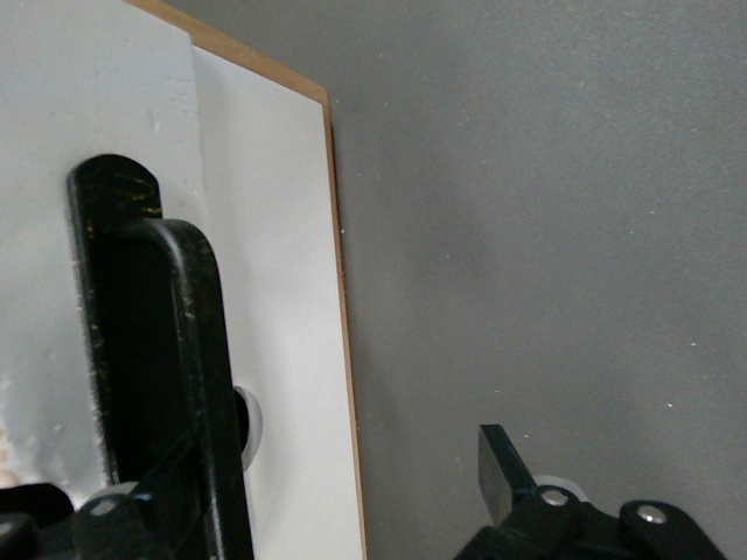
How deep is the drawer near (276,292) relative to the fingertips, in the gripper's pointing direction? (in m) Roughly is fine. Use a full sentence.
Along where the gripper points, the separation between its tips and the drawer near (276,292) is 0.05 m.
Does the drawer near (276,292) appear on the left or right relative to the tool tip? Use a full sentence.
From the hand's current position, the drawer near (276,292) is to the left.
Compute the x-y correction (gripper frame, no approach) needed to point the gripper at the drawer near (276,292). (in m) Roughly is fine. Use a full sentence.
To center the drawer near (276,292) on the tool axis, the gripper moves 0.04 m left and 0.05 m up.
